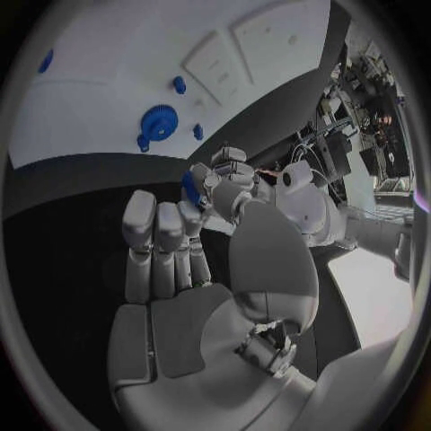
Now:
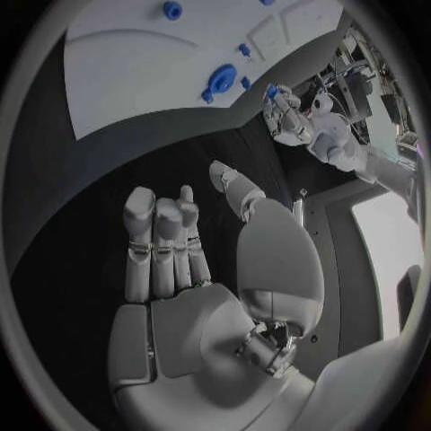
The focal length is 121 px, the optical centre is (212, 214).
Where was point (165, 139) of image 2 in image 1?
[110, 182]
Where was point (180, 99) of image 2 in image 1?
[110, 143]
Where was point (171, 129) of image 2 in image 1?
[113, 173]
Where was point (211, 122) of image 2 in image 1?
[169, 172]
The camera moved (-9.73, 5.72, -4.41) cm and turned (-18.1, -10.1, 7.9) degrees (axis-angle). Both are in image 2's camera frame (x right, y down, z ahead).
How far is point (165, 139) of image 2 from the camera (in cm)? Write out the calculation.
In image 1: (110, 182)
Lens distortion: too large to triangulate
Depth ≈ 29.7 cm
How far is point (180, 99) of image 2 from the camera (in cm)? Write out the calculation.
In image 1: (110, 143)
Lens distortion: too large to triangulate
Depth ≈ 18.2 cm
